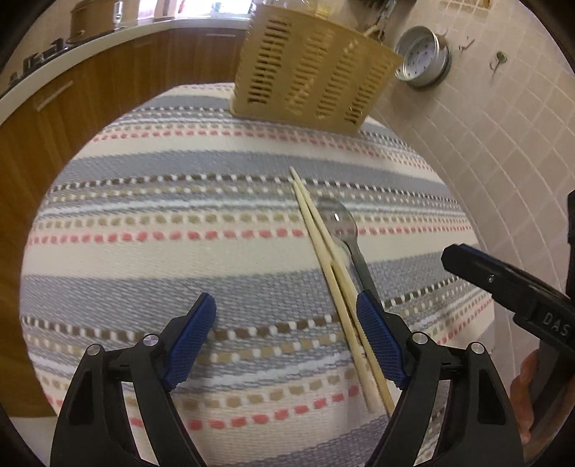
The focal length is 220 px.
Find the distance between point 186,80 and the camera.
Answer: 32.8 in
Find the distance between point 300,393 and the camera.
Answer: 4.4 in
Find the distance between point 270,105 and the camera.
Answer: 8.9 in
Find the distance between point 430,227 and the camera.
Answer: 9.4 in
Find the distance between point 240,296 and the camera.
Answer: 5.3 in
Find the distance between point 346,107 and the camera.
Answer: 9.5 in
